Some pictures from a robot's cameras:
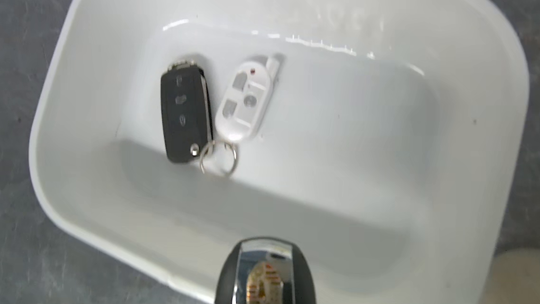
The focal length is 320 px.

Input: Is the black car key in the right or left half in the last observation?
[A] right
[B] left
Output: B
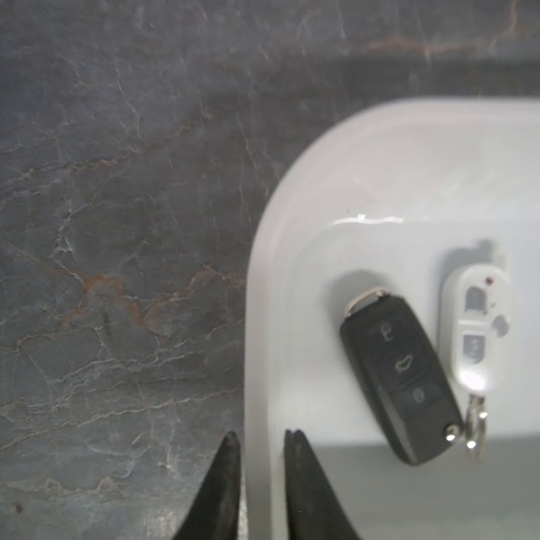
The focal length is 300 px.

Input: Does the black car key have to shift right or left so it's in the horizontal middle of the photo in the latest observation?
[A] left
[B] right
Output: A
